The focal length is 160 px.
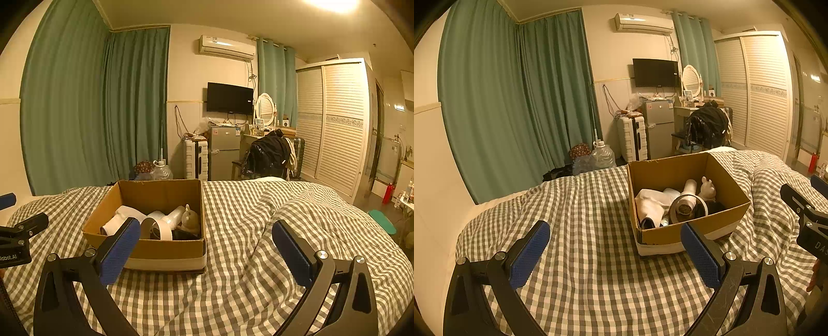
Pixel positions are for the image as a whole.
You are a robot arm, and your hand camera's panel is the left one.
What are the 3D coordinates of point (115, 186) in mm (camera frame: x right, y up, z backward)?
(-220, -33, -338)

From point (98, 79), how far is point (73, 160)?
3.945 ft

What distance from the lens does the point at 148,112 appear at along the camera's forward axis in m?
2.053

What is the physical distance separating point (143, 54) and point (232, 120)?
1.669m

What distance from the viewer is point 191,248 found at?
21.4 centimetres

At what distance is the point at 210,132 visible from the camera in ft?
6.301

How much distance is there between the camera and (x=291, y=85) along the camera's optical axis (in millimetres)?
2253

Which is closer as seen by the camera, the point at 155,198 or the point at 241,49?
the point at 155,198

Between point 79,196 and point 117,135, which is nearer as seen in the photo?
point 79,196

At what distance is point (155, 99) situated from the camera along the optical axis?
198.6cm

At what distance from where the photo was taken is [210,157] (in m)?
1.975

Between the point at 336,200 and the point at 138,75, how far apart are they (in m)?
2.475

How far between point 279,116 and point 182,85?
5.349 feet

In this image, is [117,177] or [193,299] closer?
[193,299]

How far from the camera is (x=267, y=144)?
4.331 feet

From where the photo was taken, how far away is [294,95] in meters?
2.328

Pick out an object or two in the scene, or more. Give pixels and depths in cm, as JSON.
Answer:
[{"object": "checked cover", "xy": [259, 284], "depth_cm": 19.6}]

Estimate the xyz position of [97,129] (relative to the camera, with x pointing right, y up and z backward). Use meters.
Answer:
(-1.398, 0.558, -1.644)
